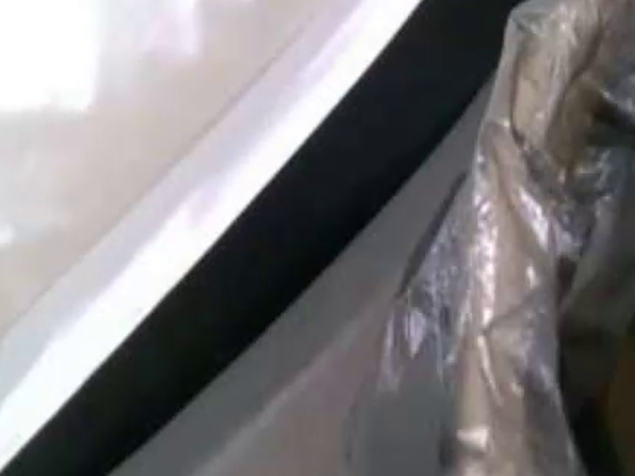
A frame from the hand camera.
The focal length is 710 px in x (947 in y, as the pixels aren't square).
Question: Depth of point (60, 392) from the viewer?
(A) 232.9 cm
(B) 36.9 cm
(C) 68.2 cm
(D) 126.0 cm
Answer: (B) 36.9 cm

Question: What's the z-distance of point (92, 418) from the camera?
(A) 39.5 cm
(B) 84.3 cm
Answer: (A) 39.5 cm

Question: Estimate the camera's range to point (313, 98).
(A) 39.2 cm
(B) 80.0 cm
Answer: (A) 39.2 cm

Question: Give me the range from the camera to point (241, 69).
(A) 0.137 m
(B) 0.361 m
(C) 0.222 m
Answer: (B) 0.361 m

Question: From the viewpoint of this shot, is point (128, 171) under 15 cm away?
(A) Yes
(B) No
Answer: (B) No

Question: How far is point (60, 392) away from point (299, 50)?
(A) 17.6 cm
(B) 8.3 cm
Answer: (A) 17.6 cm

